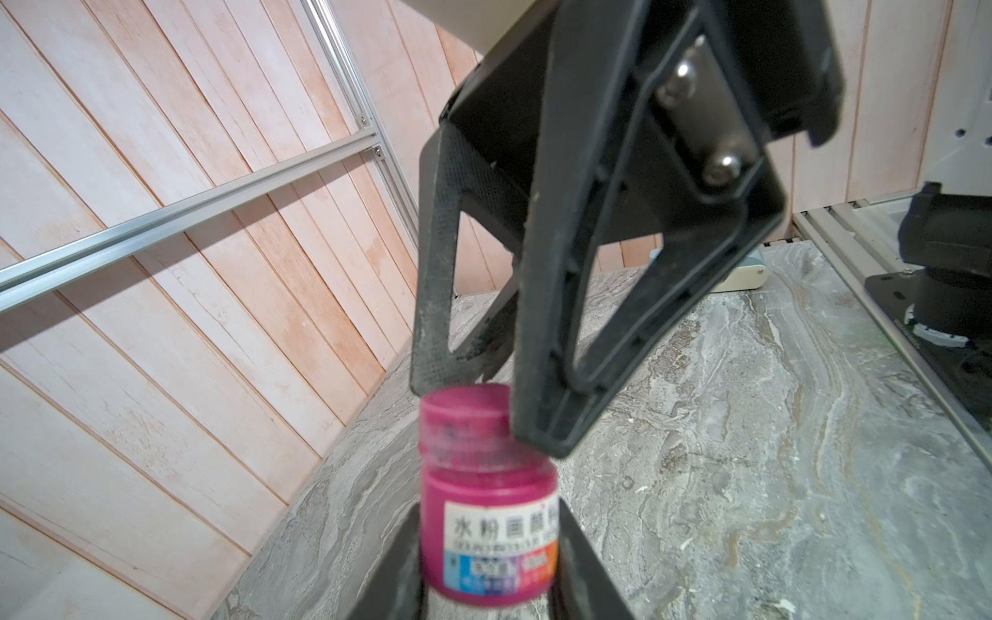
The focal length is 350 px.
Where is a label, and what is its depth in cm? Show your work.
Position in the image: (501, 541)
Edge pixels: (444, 543), (557, 543)
Span in pixels = 557 - 444 = 113 px
Actual span ≈ 2.3 cm
Depth = focal length × actual span / span in pixels = 350 × 2.3 / 113 = 7.1 cm
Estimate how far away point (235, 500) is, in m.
0.46
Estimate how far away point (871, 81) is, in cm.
47.0
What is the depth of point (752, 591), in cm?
25.1
